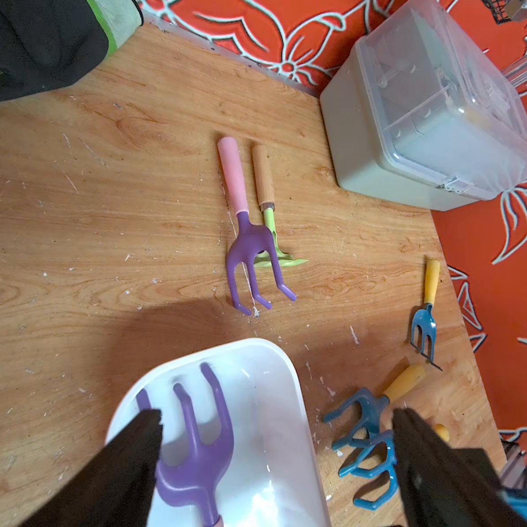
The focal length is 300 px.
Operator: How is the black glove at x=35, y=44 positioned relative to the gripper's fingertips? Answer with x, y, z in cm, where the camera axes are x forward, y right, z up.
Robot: [17.5, -21.8, 23.1]
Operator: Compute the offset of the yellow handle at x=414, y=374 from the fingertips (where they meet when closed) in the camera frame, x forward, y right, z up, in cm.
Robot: [37.1, 22.1, -12.6]
